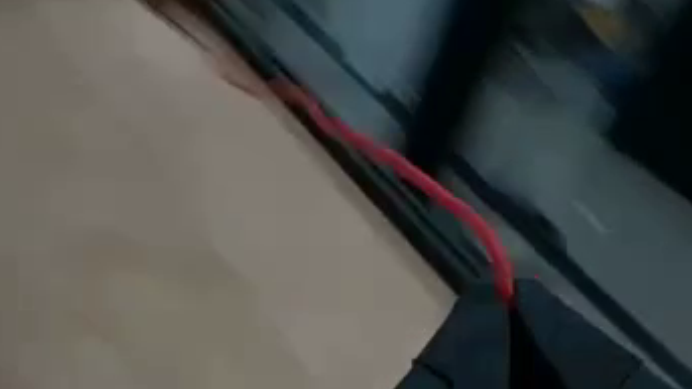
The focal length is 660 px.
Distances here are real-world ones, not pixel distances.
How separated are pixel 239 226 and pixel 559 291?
127.3cm

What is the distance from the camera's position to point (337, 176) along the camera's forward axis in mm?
537

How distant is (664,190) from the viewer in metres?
1.988

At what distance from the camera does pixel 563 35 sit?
2.479m

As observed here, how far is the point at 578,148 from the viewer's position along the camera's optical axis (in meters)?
2.052

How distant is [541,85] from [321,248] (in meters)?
1.996

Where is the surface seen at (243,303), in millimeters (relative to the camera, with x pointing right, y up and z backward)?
(-64, -70, -433)

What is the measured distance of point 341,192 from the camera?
0.525 m

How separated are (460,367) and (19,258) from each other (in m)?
0.410

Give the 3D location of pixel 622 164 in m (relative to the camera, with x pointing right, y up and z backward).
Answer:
(0.909, 0.100, -2.050)

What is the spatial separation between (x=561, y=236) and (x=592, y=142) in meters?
0.531

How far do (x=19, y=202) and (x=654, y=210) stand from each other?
1.858 m

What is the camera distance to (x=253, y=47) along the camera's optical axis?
24.33 inches

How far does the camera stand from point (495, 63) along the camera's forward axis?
1038 mm

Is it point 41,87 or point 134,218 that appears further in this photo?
point 41,87

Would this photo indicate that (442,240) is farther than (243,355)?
Yes

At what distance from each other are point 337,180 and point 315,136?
5.5cm

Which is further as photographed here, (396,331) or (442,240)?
(442,240)

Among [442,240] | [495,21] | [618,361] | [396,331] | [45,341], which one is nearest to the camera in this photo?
[618,361]

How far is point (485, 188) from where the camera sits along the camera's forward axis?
1800 millimetres

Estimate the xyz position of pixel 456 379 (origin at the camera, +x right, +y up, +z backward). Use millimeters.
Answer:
(12, -20, -68)

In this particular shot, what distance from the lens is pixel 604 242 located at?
5.727 feet

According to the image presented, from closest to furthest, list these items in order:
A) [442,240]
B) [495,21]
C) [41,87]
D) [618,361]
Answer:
[618,361]
[442,240]
[41,87]
[495,21]
